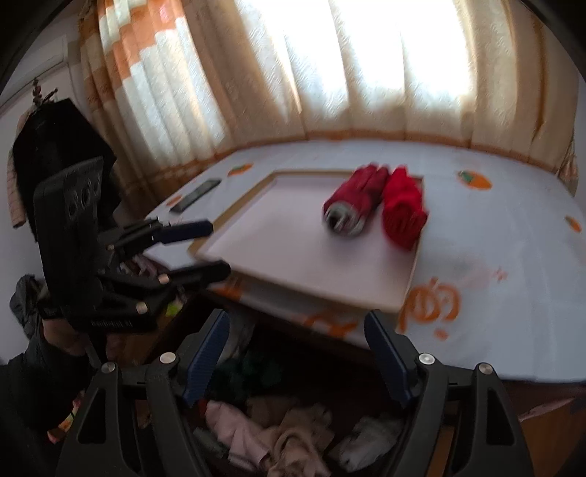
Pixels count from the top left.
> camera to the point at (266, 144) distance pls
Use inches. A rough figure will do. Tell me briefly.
Looks like 30 inches.
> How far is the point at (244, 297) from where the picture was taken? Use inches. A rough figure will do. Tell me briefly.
Roughly 10 inches.
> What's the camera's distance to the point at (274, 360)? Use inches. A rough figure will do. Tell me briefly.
13 inches or so.
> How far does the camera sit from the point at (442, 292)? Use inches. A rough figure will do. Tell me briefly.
8 inches or so.
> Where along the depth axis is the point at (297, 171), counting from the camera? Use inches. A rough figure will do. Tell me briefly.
Looks like 17 inches.
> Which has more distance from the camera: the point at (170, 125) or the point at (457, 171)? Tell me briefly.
The point at (170, 125) is the farther one.
